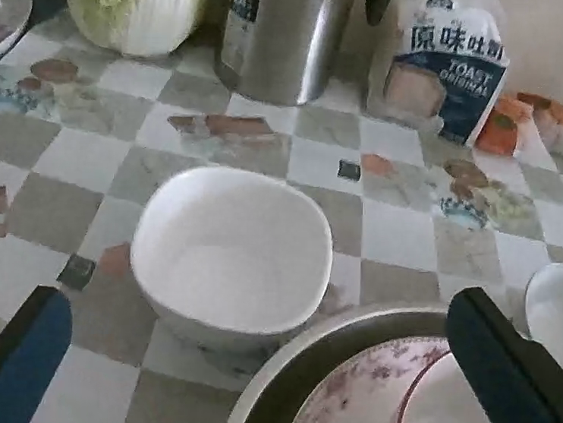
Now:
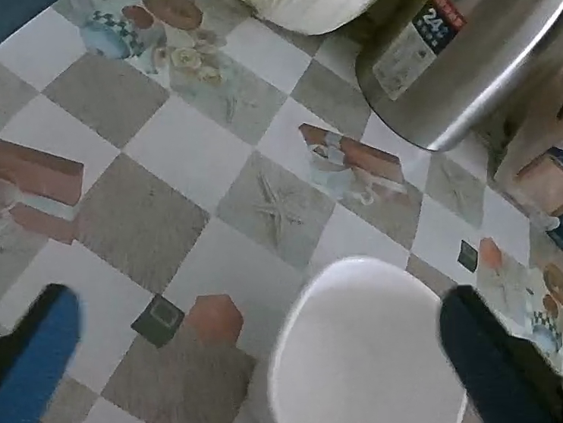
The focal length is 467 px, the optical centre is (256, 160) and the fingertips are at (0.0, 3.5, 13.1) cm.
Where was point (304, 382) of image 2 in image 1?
[186, 280]
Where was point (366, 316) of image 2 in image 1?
[220, 215]
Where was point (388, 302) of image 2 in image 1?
[234, 198]
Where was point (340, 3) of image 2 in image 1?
[170, 17]
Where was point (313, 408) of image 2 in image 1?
[200, 297]
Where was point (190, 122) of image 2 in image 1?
[79, 139]
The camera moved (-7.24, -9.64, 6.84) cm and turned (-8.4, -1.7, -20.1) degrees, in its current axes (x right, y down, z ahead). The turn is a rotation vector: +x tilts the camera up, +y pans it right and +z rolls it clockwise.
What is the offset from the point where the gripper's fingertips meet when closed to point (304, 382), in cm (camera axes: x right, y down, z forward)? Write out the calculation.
In image 1: (186, 280)
Lens distortion: too large to triangulate
Depth by eye ≈ 23.6 cm
Right of the camera ≈ 2.7 cm
Down from the camera ≈ 12.2 cm
Offset = (right, down, depth) - fingertips = (2.7, 12.2, 23.6) - (0.0, 3.5, 13.1) = (2.7, 8.7, 10.5) cm
Would closing now pinch that exact spot? no
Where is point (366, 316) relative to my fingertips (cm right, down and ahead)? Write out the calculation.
In image 1: (220, 215)
Lens distortion: large, but it has little effect on this depth
With the camera's turn undone = (220, 215) rotated by (8.4, 1.7, 20.1) degrees = (229, 134)
Disparity in y = 134 - 316 = -182 px
Pixels from centre = 134 - 160 = -26 px
Depth = (focal length × move down - pixels from centre × move ahead) / disparity = (467 × (-9.64) - (-26) × 6.84) / (-182) = (-4501.88 - (-177.84)) / (-182) = -4324.04 / (-182) = 23.8 cm
Right of the camera ≈ 5.9 cm
Down from the camera ≈ 8.4 cm
Offset = (right, down, depth) - fingertips = (5.9, 8.4, 23.8) - (0.0, 3.5, 13.1) = (5.9, 4.9, 10.7) cm
Would closing now pinch that exact spot? no
